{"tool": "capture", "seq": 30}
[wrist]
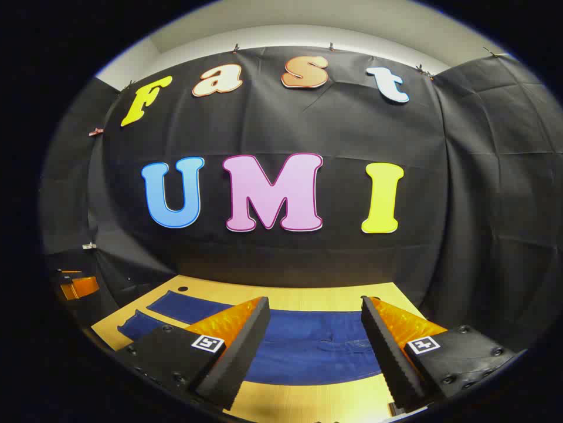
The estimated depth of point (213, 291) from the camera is seven hundred forty-three millimetres.
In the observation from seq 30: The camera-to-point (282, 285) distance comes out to seven hundred seventy-one millimetres.
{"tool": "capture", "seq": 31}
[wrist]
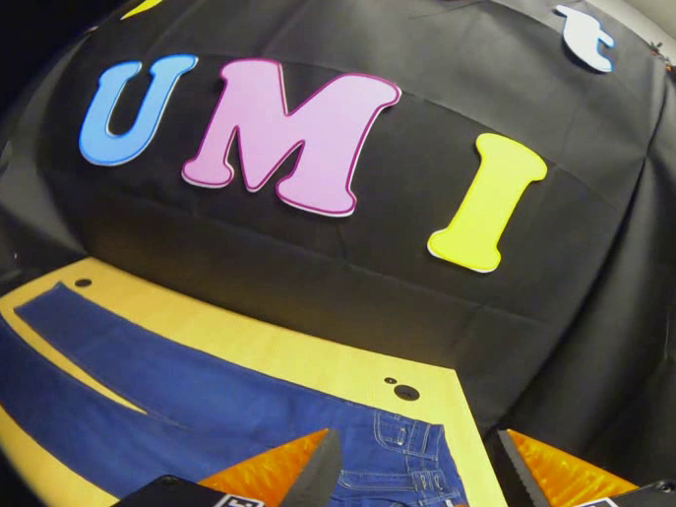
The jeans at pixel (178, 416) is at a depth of three hundred seventy-five millimetres.
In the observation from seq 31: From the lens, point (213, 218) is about six hundred twenty-five millimetres away.
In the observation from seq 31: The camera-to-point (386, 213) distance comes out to five hundred eighty-five millimetres.
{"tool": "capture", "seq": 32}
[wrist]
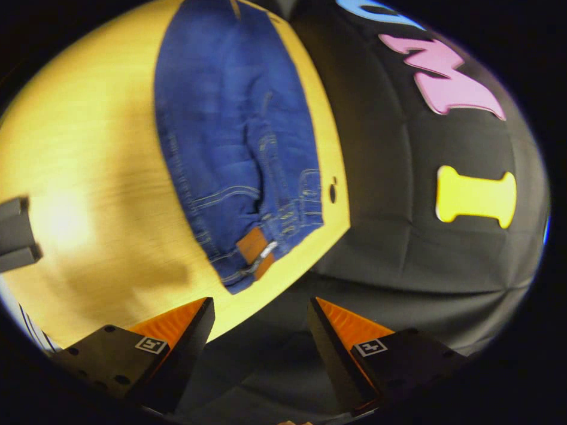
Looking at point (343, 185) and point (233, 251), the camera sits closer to point (233, 251).
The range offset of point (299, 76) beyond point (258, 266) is one hundred seventy-one millimetres.
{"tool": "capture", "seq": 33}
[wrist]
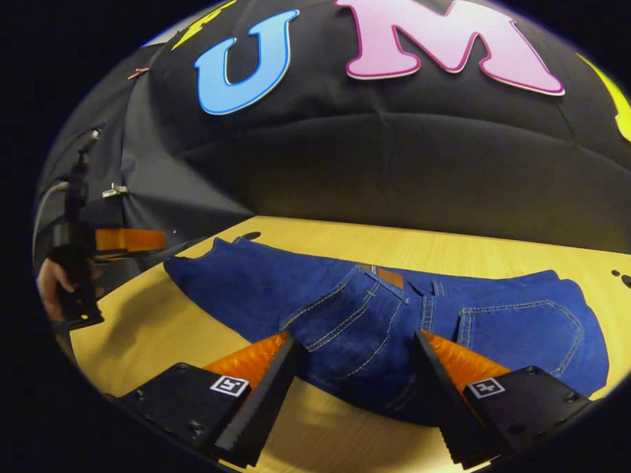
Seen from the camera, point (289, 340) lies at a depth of one hundred thirty millimetres.
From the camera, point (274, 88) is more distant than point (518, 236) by seventy-seven millimetres.
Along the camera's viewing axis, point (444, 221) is three hundred ninety-six millimetres out.
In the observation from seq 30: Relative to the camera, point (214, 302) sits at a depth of six hundred fifty millimetres.
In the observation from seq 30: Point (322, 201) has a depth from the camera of six hundred seventy-nine millimetres.
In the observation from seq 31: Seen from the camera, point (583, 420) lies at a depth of five hundred eighty-seven millimetres.
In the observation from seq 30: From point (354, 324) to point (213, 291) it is six hundred seven millimetres.
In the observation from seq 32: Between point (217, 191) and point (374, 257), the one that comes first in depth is point (217, 191).
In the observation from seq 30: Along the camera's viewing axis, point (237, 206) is seven hundred ten millimetres out.
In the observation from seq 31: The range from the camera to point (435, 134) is five hundred thirty-eight millimetres.
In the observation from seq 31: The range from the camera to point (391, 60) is five hundred eight millimetres.
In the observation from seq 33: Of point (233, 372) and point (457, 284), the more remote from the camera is point (457, 284).
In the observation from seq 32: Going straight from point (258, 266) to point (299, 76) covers five hundred thirteen millimetres.
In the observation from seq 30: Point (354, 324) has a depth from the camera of four hundred seventy-six millimetres.
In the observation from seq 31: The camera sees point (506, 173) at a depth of five hundred thirty-eight millimetres.
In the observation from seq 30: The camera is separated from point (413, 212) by six hundred fifty-five millimetres.
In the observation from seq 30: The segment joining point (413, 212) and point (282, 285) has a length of six hundred seventy-seven millimetres.
